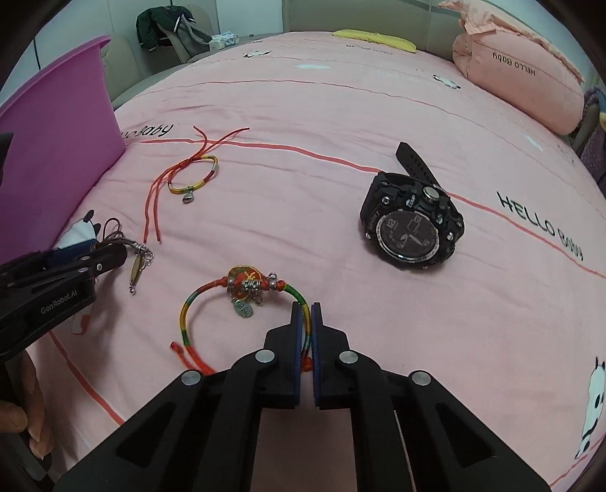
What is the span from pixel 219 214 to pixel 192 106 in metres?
0.268

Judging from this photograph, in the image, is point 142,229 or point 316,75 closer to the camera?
point 142,229

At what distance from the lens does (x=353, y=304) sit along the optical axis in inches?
4.74

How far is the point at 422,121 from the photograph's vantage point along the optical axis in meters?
0.244

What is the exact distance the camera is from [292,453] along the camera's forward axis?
0.259 ft

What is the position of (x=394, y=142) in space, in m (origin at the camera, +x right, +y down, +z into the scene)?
(0.092, -0.120, 0.208)

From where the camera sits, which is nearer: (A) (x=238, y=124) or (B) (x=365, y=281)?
(B) (x=365, y=281)

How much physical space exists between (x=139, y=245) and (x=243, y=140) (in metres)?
0.139

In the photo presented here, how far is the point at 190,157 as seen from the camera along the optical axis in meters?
0.194

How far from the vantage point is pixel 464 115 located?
0.285 m

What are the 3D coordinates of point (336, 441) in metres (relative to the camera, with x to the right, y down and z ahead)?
(0.014, 0.084, 0.082)

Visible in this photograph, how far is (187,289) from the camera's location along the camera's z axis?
12.3 centimetres

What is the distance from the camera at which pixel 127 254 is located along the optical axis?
0.445 feet

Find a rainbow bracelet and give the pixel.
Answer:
(242, 291)

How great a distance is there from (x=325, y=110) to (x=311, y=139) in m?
0.080

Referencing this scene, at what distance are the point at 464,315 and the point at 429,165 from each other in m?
0.147

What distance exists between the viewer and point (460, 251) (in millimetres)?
137

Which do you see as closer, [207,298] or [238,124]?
[207,298]
